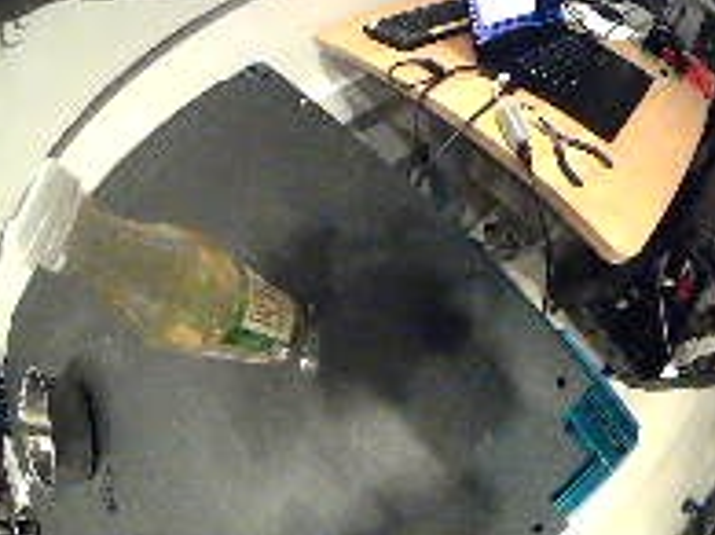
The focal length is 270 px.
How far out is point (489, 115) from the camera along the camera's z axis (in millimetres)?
323

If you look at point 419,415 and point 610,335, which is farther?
point 610,335

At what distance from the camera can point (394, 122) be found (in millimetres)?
947

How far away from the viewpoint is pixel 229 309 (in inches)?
5.90

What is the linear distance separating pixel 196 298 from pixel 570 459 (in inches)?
11.55

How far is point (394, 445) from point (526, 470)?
0.366ft

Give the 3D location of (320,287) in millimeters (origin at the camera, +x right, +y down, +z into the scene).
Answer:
(-35, 19, 267)

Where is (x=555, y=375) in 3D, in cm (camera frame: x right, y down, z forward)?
(16.5, 9.1, 19.2)

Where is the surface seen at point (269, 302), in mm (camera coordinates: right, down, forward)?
(-64, 25, 197)

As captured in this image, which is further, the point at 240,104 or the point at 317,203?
the point at 240,104

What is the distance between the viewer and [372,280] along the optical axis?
0.848ft

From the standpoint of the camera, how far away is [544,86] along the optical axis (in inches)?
12.37

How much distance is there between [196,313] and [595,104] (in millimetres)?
528

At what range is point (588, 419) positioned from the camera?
0.191 metres

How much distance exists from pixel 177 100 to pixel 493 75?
65.7cm

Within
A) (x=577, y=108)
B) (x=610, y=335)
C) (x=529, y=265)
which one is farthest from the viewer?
(x=529, y=265)

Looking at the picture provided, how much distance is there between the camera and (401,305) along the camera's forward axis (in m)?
0.244

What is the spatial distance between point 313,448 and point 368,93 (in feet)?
2.941

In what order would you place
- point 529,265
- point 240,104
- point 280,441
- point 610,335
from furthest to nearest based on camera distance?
point 529,265 → point 610,335 → point 240,104 → point 280,441

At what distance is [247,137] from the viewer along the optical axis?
0.391 m

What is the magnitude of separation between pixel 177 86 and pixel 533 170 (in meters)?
0.716

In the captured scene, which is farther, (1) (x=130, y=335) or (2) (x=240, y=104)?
(2) (x=240, y=104)

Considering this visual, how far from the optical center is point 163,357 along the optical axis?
0.278 meters
